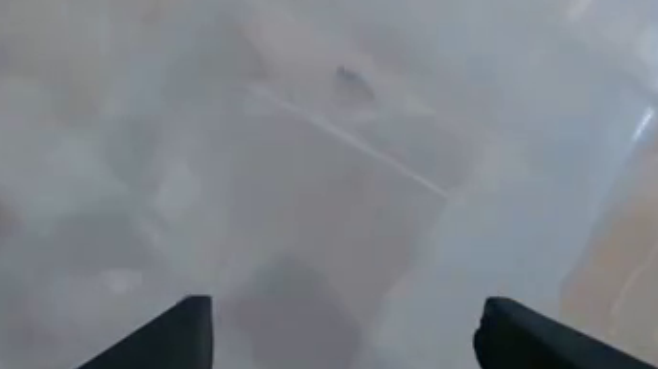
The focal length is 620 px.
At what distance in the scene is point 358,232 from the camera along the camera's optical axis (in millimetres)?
261

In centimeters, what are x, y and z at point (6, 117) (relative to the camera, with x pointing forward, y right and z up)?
(30.3, -16.1, 3.3)

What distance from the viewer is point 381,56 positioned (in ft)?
0.93

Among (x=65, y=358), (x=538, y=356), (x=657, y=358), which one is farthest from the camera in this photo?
(x=65, y=358)

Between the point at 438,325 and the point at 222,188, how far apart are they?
11.0 cm

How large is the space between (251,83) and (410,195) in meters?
0.09

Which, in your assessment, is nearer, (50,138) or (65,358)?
(65,358)

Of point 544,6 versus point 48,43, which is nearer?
point 544,6

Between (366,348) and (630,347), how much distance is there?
0.10m

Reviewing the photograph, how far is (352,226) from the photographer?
0.26 m

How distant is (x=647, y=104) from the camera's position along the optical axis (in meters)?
0.26

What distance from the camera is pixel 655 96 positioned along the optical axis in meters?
0.26

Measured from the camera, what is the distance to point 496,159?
0.861 feet

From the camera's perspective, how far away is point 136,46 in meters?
0.30

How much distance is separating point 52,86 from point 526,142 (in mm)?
225

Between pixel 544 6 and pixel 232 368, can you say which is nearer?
pixel 232 368

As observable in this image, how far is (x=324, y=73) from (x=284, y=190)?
0.188 ft

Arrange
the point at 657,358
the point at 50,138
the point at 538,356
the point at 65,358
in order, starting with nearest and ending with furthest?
the point at 538,356 → the point at 657,358 → the point at 65,358 → the point at 50,138

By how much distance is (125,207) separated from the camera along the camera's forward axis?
10.99 inches

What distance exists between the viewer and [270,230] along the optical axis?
0.27m

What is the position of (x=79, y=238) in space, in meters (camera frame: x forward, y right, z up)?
(0.278, -0.115, -0.025)

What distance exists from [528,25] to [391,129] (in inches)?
2.95

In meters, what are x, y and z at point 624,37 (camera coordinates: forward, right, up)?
(0.271, 0.124, 0.062)
